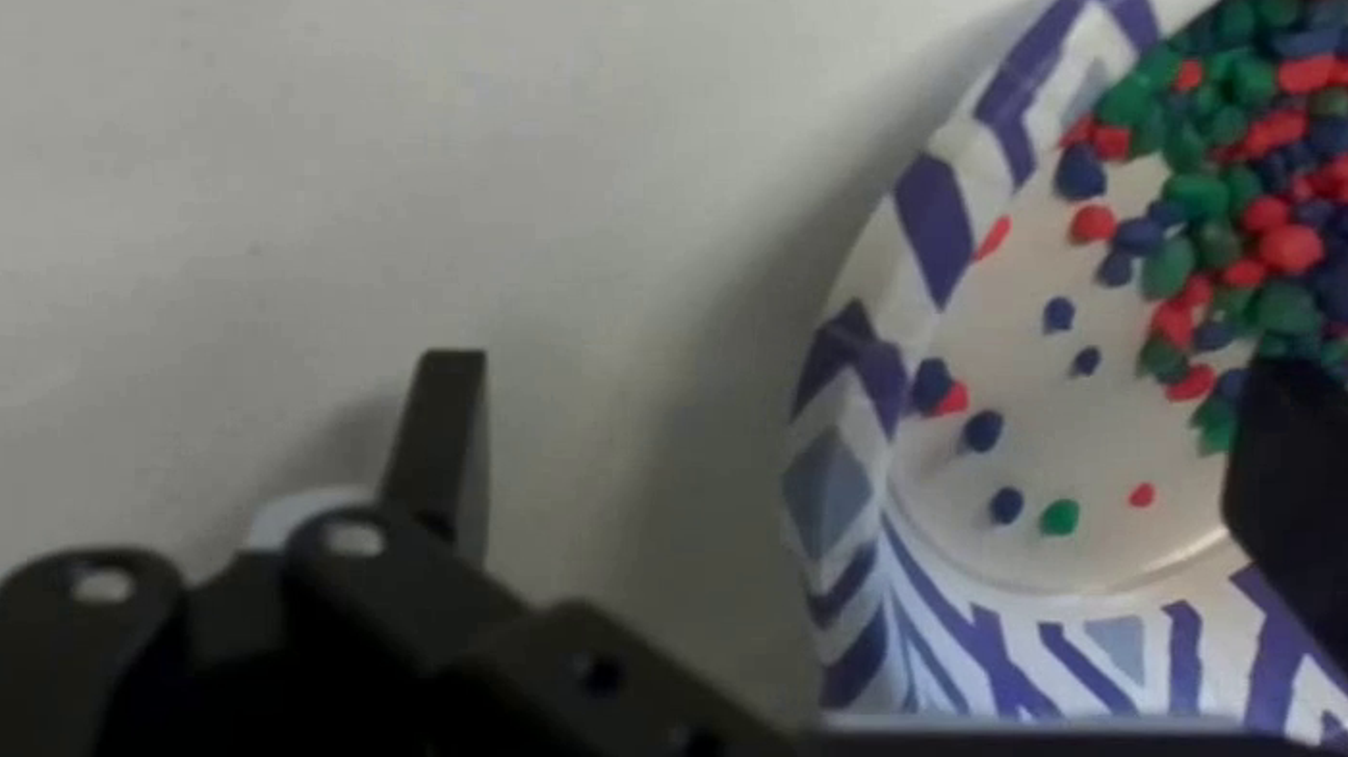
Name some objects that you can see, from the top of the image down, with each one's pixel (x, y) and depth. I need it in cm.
1. green bead: [1202, 195]; 20.1 cm
2. red bead: [1291, 249]; 20.3 cm
3. green bead: [1164, 272]; 20.5 cm
4. green bead: [1283, 305]; 21.4 cm

